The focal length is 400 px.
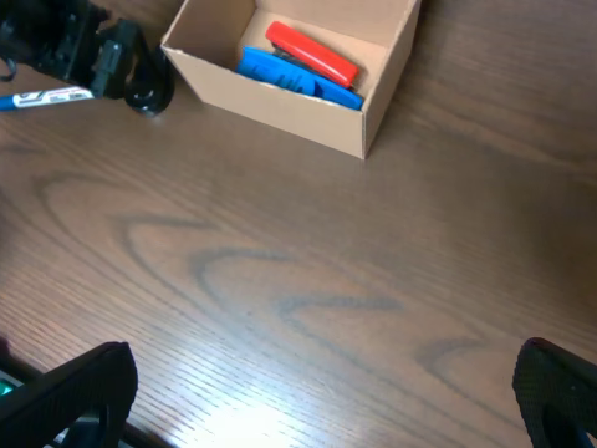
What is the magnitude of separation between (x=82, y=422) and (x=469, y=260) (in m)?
0.35

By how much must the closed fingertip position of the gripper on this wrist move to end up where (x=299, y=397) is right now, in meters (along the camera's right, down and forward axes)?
(-0.004, 0.123, 0.272)

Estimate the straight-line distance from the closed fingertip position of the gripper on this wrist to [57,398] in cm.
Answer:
5.2

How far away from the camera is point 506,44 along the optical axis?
1.353ft

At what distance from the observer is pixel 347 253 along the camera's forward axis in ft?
1.28

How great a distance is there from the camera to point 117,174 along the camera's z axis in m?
0.45

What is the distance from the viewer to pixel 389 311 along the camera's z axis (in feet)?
1.22

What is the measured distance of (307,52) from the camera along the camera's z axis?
1.306ft

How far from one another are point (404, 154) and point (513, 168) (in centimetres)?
10.6

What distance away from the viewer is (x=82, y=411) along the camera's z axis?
8.0 cm

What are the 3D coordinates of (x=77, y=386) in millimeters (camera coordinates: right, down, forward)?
(-41, 30, 78)

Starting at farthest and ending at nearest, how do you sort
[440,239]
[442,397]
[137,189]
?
[137,189], [440,239], [442,397]

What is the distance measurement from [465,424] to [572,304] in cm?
14.4

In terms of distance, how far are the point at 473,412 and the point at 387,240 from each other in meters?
0.17

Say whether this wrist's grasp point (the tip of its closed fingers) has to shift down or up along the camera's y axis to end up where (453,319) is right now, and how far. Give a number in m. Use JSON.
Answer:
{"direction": "down", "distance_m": 0.053}

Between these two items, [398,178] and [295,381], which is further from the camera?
[398,178]

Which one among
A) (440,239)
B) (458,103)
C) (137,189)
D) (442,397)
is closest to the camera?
(442,397)

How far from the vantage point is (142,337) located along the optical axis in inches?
15.80

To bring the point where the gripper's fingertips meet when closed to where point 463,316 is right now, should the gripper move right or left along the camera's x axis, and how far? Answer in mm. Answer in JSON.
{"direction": "right", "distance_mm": 146}

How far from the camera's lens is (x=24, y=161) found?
467 millimetres

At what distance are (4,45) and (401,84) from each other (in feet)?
1.13

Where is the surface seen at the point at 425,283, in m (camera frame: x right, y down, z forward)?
(0.120, 0.055, 0.372)

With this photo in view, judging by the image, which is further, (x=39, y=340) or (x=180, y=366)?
(x=39, y=340)

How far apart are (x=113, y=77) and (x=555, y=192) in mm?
411

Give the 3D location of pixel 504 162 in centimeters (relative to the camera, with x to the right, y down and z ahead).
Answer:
(20.3, -6.1, 38.5)

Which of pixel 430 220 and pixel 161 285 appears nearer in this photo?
pixel 430 220

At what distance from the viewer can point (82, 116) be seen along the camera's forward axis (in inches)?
18.44
